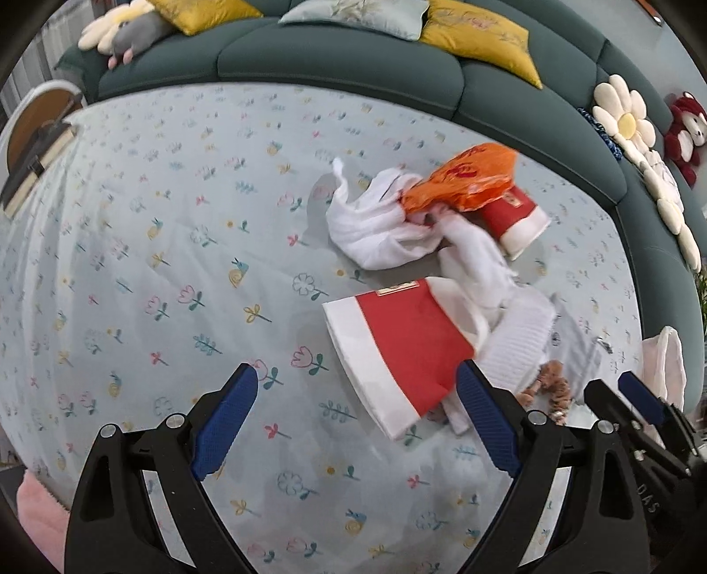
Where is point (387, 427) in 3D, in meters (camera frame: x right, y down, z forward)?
(0.018, 0.075, 0.131)

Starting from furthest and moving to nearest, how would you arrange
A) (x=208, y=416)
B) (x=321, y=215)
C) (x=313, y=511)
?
1. (x=321, y=215)
2. (x=313, y=511)
3. (x=208, y=416)

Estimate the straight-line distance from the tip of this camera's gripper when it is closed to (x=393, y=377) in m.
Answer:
0.028

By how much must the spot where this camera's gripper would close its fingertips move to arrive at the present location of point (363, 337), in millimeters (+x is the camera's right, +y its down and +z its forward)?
(5, -7, 20)

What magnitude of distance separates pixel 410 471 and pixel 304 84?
0.806 meters

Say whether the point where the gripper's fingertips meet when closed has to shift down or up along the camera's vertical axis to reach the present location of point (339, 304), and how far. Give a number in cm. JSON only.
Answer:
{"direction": "up", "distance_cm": 2.5}

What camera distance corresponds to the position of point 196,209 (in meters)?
0.200

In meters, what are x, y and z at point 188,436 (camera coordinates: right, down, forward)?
(-0.052, 0.046, 0.064)

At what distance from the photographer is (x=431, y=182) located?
0.657ft

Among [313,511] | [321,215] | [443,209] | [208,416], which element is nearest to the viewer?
[208,416]

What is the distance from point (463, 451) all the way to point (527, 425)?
118 millimetres

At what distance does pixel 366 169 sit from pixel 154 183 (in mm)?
217

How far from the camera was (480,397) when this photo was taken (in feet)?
0.287

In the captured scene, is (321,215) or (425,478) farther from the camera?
(321,215)

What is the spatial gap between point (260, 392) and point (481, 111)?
0.766m

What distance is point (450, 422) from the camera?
16.4cm

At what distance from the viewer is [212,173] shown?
217 mm

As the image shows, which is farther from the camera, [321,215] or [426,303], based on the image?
[321,215]

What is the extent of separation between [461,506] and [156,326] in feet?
0.847

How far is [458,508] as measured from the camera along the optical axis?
0.448ft

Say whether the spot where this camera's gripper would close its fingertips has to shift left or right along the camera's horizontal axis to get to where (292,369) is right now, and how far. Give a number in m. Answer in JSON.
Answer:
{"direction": "left", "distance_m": 0.040}

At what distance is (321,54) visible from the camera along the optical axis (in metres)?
0.505

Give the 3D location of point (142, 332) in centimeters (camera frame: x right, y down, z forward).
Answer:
(-15.7, 3.3, 15.5)

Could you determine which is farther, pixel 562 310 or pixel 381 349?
pixel 562 310

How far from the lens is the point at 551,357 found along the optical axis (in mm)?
191

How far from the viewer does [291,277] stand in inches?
7.47
